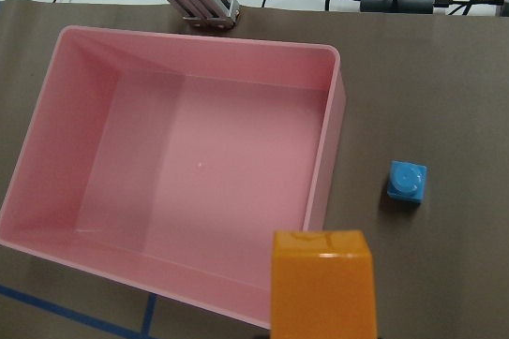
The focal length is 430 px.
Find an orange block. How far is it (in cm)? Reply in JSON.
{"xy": [322, 273], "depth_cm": 13.4}
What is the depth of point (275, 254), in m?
0.137
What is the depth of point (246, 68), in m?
0.473
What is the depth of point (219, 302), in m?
0.374
